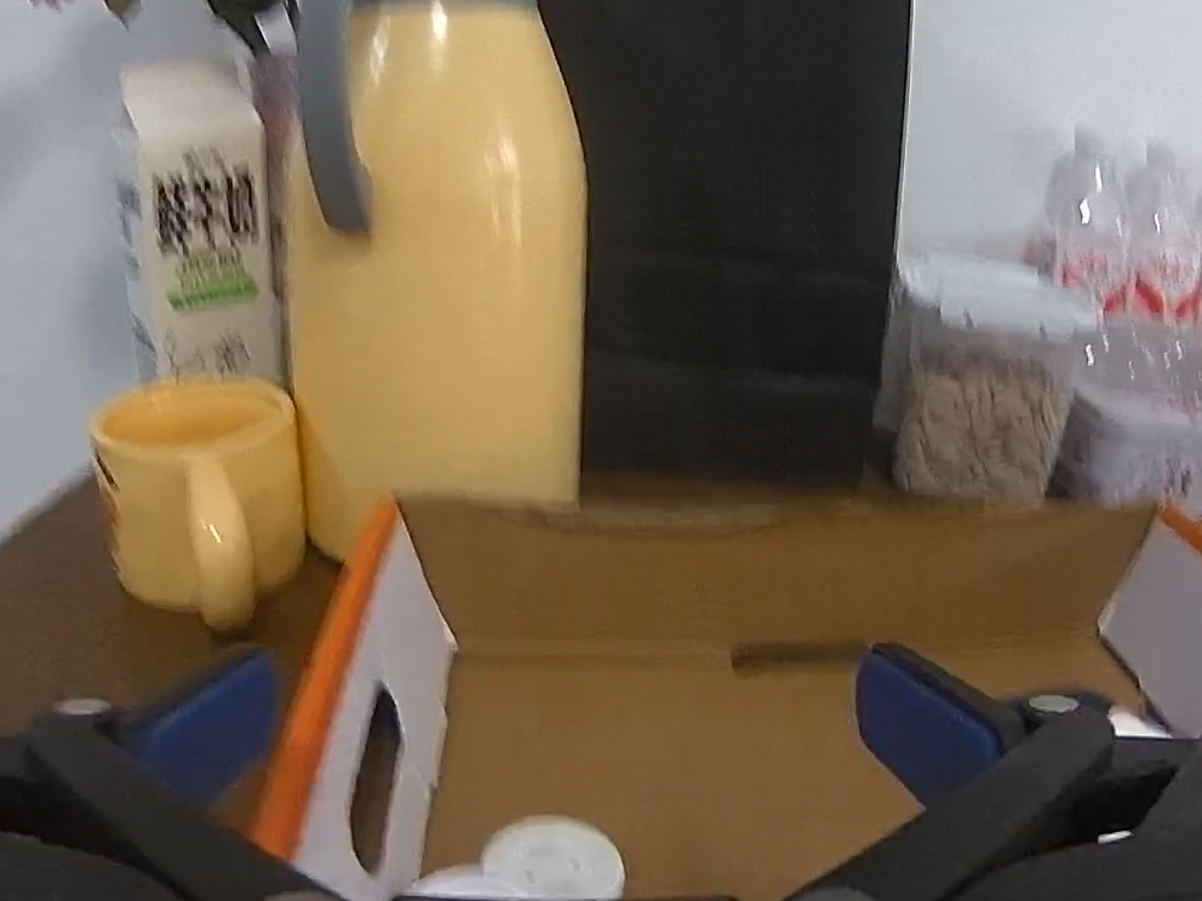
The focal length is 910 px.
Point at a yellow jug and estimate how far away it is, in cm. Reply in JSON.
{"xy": [439, 174], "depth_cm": 34.4}
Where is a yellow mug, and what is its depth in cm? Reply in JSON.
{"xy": [196, 464], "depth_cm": 33.6}
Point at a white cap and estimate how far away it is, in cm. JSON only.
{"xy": [547, 858], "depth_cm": 23.7}
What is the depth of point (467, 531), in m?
0.33
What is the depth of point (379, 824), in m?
0.22
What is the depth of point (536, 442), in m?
0.41
